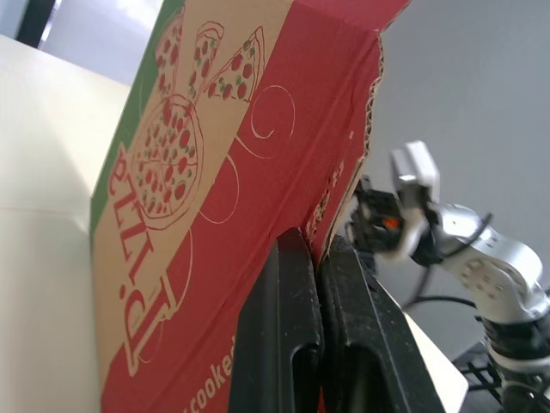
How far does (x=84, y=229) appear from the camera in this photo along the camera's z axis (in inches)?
12.85

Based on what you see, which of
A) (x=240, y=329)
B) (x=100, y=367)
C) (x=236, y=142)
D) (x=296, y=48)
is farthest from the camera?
(x=100, y=367)

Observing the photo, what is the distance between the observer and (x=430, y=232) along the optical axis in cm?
28.3

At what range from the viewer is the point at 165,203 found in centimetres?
18.1

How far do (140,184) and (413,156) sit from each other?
7.92 inches

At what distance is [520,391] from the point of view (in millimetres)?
333

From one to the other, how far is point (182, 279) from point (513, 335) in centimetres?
34.5

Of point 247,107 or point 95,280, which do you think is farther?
point 95,280

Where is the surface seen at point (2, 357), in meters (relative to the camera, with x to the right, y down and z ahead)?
(-0.167, 0.092, 0.203)

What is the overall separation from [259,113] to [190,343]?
92 millimetres

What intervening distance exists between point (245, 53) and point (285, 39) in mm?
26

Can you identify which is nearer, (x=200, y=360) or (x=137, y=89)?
(x=200, y=360)

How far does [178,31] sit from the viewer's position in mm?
202

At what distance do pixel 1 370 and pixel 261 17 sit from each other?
241 mm

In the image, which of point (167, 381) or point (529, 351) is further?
point (529, 351)

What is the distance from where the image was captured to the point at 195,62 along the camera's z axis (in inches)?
6.99

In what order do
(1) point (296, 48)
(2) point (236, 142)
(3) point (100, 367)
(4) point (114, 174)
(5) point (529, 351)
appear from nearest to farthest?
1. (1) point (296, 48)
2. (2) point (236, 142)
3. (3) point (100, 367)
4. (4) point (114, 174)
5. (5) point (529, 351)

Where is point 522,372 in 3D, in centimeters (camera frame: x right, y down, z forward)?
(24.2, 16.4, 33.1)

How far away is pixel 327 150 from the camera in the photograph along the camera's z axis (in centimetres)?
9.4

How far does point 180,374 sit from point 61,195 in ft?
0.949

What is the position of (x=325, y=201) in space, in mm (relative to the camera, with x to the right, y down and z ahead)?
(12, -1, 88)

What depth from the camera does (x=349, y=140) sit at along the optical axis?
8.7 centimetres

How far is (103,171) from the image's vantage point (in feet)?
0.947
